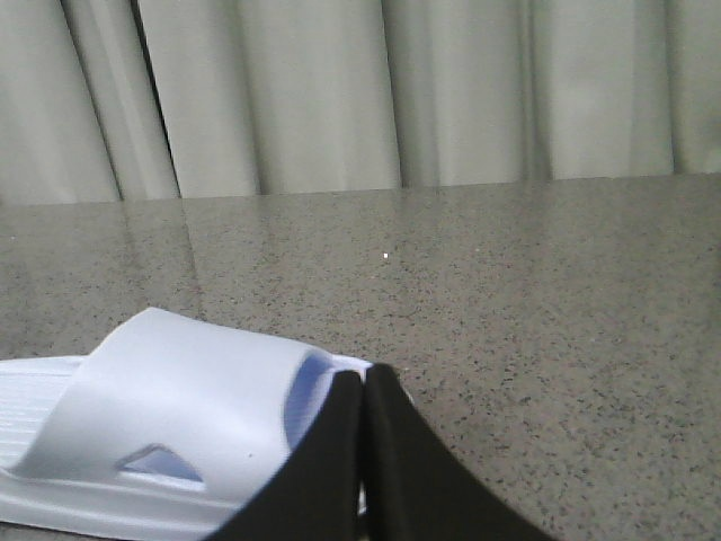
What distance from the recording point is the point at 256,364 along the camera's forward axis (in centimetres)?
22.0

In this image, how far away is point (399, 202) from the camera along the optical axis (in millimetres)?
569

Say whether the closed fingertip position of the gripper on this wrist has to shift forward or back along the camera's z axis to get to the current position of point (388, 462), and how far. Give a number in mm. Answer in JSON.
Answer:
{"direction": "back", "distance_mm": 39}

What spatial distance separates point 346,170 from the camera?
0.622 m

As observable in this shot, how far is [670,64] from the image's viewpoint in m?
0.559

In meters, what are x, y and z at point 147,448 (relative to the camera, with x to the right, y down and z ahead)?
(-0.075, 0.065, 0.191)

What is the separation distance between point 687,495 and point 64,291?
0.414 m

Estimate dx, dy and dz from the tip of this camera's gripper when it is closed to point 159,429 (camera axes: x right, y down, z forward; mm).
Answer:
(-71, 27, 74)

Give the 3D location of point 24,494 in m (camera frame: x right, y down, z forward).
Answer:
(-0.125, 0.086, 0.204)

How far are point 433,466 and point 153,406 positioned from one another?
0.477 ft

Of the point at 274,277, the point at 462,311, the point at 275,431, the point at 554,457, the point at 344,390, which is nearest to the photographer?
the point at 344,390

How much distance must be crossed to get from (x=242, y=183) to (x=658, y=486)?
1.739ft

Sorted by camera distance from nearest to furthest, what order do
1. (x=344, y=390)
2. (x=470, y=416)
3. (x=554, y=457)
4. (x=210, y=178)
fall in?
(x=344, y=390)
(x=554, y=457)
(x=470, y=416)
(x=210, y=178)

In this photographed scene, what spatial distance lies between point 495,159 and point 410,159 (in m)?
0.093

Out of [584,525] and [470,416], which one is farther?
[470,416]

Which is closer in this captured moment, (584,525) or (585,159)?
(584,525)

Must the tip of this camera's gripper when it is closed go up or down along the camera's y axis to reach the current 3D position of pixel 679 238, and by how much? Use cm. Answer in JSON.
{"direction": "up", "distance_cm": 4.7}

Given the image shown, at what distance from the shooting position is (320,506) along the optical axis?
0.222 feet

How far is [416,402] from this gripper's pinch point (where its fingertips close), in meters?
0.153

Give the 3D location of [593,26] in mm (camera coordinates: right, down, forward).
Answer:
(224, -228, 547)

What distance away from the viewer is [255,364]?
22.0 cm

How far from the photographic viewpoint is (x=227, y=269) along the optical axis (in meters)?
0.438

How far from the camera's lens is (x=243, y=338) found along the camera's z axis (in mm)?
241

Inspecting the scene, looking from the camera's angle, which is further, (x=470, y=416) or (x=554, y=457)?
(x=470, y=416)

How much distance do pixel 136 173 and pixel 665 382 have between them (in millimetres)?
596

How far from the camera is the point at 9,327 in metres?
0.374

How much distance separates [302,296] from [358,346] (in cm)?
8.2
